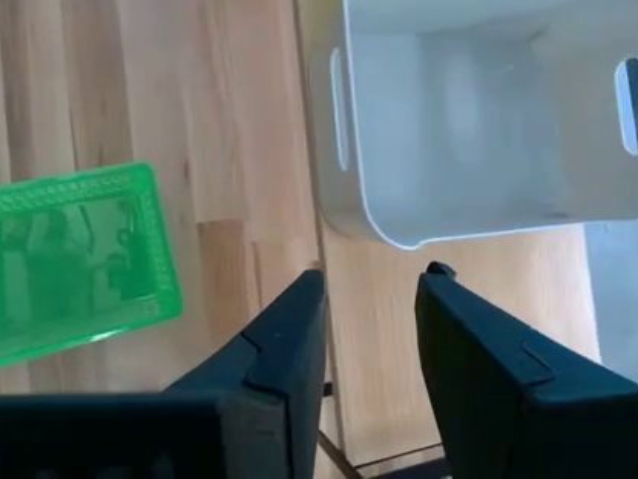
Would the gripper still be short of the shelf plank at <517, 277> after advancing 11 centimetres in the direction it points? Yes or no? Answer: Yes
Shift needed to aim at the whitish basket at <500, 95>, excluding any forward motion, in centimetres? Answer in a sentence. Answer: You'd go 10.9 centimetres to the right and 0.6 centimetres up.
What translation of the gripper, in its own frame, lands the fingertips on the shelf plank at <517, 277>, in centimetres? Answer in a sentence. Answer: In the end effector's own frame, reaching the shelf plank at <517, 277> takes a move of 11.9 centimetres to the right, 10.9 centimetres down and 20.4 centimetres forward.
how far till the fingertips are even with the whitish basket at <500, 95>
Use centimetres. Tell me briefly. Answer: Approximately 25.0 centimetres.
